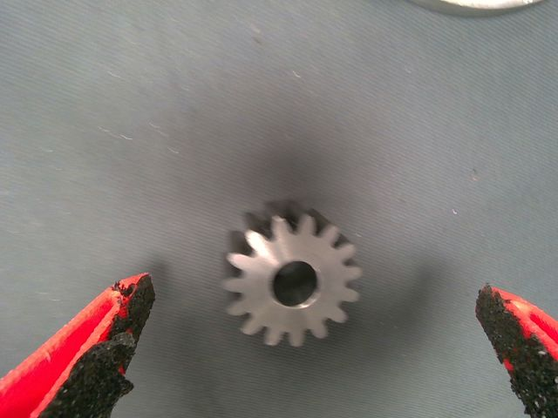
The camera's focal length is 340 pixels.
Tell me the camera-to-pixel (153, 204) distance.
11.7 cm
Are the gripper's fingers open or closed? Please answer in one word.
Open
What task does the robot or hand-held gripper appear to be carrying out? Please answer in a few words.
Picking up a small metal gear
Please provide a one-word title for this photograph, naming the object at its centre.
Gear
